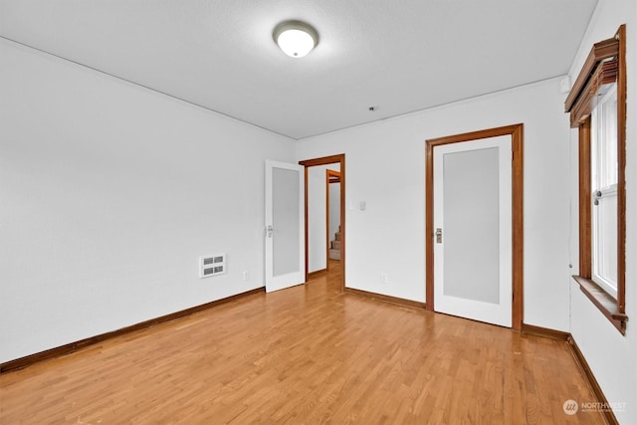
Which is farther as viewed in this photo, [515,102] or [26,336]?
[515,102]

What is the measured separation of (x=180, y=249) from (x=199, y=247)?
0.80 feet

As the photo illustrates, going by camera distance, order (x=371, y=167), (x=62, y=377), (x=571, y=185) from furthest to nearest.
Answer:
(x=371, y=167)
(x=571, y=185)
(x=62, y=377)

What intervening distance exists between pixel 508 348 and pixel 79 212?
417 cm

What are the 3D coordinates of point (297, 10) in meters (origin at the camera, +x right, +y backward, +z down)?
(-0.15, -1.78, -1.38)

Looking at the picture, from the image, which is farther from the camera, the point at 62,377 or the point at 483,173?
the point at 483,173

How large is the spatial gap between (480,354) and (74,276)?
3.73 meters

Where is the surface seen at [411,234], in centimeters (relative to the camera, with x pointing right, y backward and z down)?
(125, -351, 29)

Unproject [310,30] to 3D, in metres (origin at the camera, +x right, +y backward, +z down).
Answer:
(-0.06, -1.95, -1.36)

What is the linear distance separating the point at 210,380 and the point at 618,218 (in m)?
2.81

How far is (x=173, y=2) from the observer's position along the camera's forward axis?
1728 mm

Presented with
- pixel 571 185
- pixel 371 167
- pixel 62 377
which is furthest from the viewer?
pixel 371 167

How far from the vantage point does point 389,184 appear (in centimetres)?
372

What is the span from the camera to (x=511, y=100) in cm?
286

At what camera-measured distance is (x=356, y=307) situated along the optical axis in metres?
3.54

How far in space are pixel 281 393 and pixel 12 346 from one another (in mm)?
2220

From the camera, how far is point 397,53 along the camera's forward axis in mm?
2273

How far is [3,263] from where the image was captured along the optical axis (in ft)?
6.79

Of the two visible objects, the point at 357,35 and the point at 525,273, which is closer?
the point at 357,35

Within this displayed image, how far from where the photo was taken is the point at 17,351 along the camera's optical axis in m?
2.12

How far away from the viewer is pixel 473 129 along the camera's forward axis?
3.09 metres

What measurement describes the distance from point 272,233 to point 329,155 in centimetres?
161

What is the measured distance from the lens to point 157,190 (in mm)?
2982
